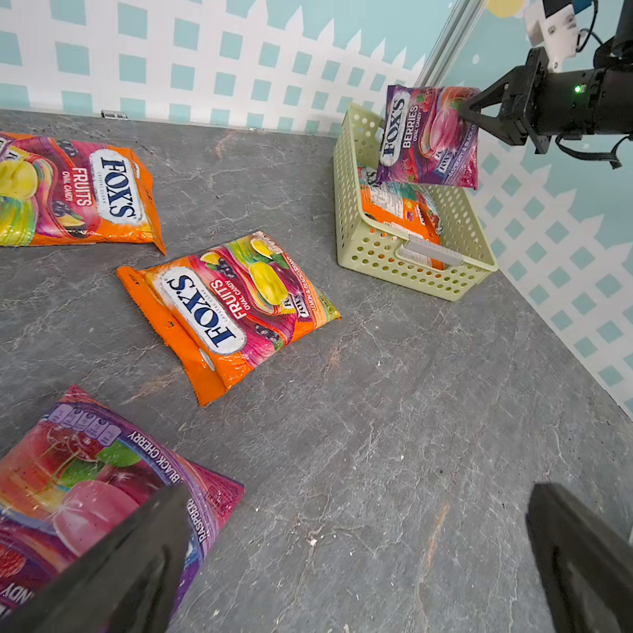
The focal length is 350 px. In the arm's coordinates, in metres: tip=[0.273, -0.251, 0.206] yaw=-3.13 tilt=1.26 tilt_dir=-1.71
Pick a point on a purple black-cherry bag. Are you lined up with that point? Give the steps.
Purple black-cherry bag: at (79, 477)
Spot straight below the gripper: (226, 600)
Error right in the image ≈ -0.099 m
Error up in the image ≈ 0.043 m
Image right, in the arm's axes = (cos(yaw), sin(yaw)) = (cos(-3.13), sin(-3.13)) = (-1.000, -0.012)
Image up, in the arm's axes = (-sin(yaw), cos(yaw)) = (0.012, -1.000)
Move = error right × image right + error up × image up = -0.099 × (-1.000, -0.012) + 0.043 × (0.012, -1.000) = (0.100, -0.042) m
Target = tip + move = (0.273, -0.251) + (0.100, -0.042) = (0.373, -0.293) m
Distance to move = √(0.100² + (-0.042)²) = 0.108 m
Lined up (within 0.02 m)? 0.108 ≥ 0.02, so no
